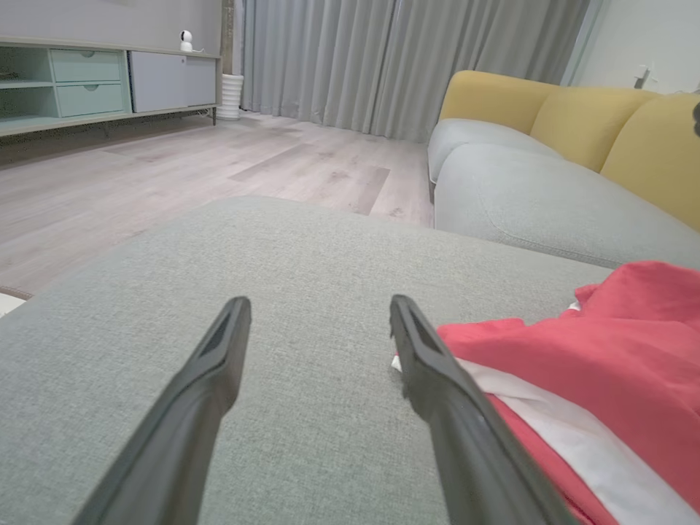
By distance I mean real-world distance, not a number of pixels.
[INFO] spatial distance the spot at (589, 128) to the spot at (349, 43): 8.1 feet
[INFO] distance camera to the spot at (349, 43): 11.1 feet
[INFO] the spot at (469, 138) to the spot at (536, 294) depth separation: 4.6 feet
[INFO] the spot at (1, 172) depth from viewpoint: 4.4 feet
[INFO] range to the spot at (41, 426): 0.6 feet
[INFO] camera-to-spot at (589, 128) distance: 5.6 feet
